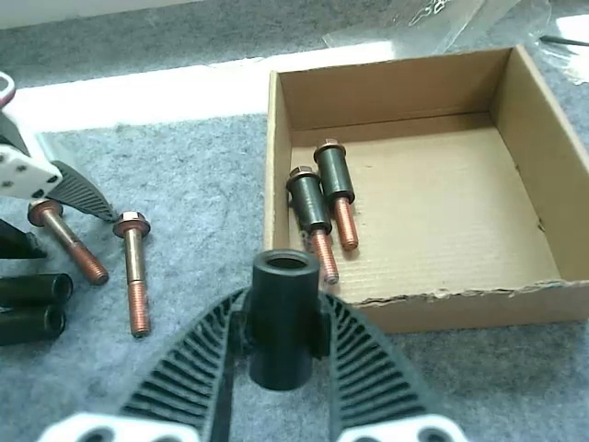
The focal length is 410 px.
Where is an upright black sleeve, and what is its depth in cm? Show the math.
Location: (283, 322)
Opposite edges: (284, 391), (289, 250)
Apparent size = √((289 − 284)² + (391 − 250)²) = 141 px
Physical size ≈ 4.1 cm
Depth = focal length × physical size / apparent size = 410 × 4.1 / 141 = 11.9 cm
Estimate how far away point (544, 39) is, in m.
0.328
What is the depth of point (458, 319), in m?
0.193
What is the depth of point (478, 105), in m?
0.283
